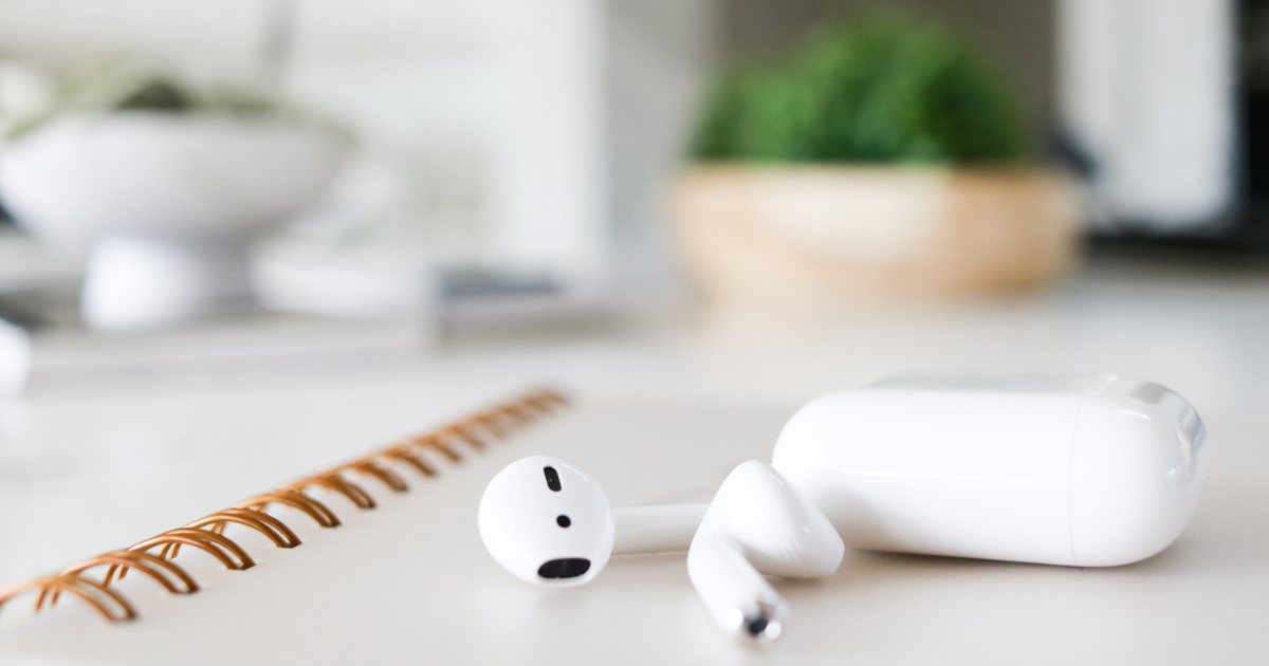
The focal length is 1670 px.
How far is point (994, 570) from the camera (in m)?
0.207
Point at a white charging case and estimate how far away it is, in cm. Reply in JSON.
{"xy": [1004, 465], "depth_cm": 20.5}
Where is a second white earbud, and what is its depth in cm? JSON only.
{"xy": [757, 550], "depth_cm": 20.0}
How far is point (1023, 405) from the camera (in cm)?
20.8
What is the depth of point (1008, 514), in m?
0.204
